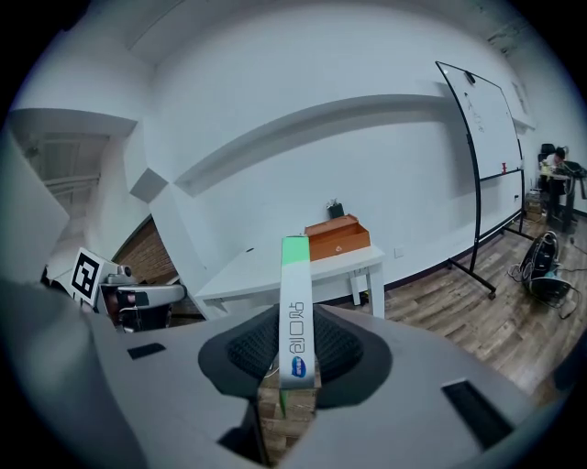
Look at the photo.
pixel column 405, row 306 depth from viewpoint: 100.3cm.
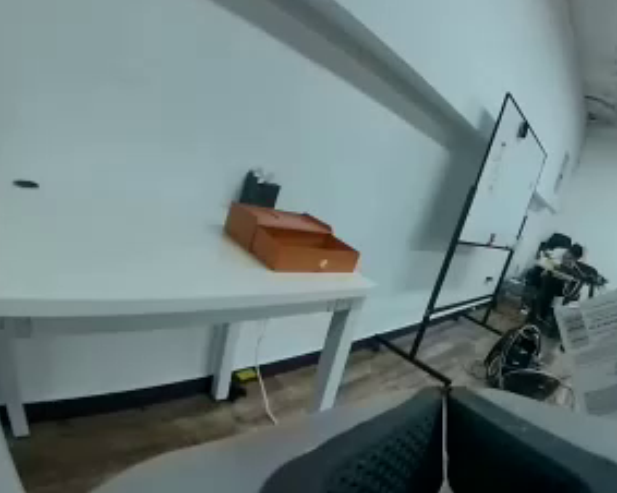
pixel column 559, row 273 depth from viewpoint: 342.3cm.
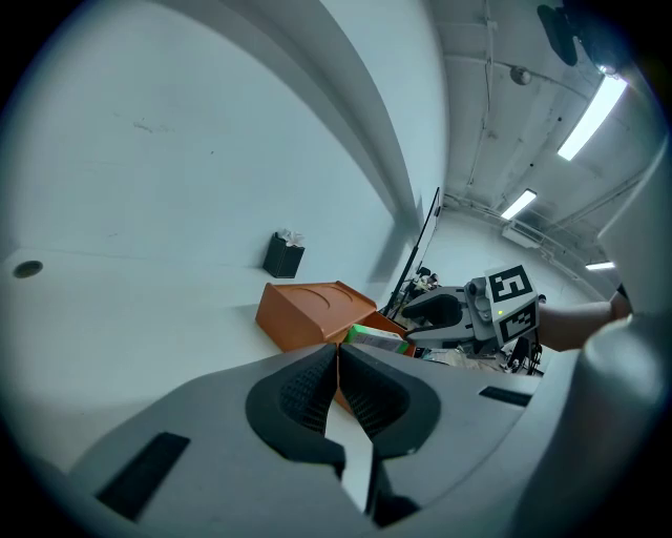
pixel column 311, row 333 depth from viewpoint: 23.9cm.
